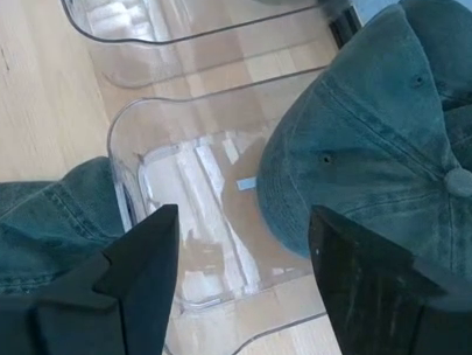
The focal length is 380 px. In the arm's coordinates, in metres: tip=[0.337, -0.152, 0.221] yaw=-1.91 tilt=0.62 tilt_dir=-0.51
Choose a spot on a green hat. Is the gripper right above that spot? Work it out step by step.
Green hat: pixel (417, 134)
Where the gripper would land: (185, 257)
Gap right in the picture ≈ 0.120 m
Gap up in the picture ≈ 0.065 m
Picture right, in the arm's axes = (cos(yaw), sin(yaw)) = (cos(-1.91), sin(-1.91)) = (-0.333, -0.943)
Picture up, in the arm's axes = (-sin(yaw), cos(yaw)) = (0.943, -0.333)
Move = gap right × picture right + gap up × picture up = 0.120 × (-0.333, -0.943) + 0.065 × (0.943, -0.333) = (0.021, -0.135) m
Target = tip + move = (0.337, -0.152) + (0.021, -0.135) = (0.358, -0.287) m
Length of the move = √(0.021² + (-0.135)²) = 0.137 m
Lined up (within 0.02 m)? 0.137 ≥ 0.02, so no
